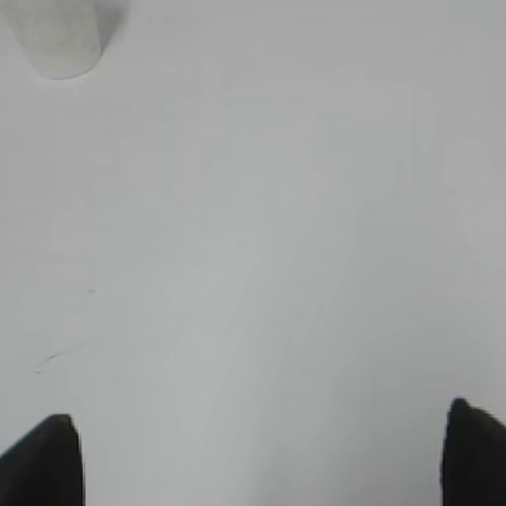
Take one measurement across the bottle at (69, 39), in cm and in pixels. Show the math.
Physical size: about 5.6 cm
Edge pixels: (17, 39), (98, 39)
Size in pixels = 98 - 17 = 81 px
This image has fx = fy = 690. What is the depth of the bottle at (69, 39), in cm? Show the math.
Depth = focal length * physical size / size in pixels = 690 * 5.6 / 81 = 47.7 cm
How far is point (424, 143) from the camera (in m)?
0.456
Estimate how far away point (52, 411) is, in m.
0.361
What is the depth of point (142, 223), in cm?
42.9
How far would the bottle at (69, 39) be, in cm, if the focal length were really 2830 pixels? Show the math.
Depth = focal length * physical size / size in pixels = 2830 * 5.6 / 81 = 195.7 cm
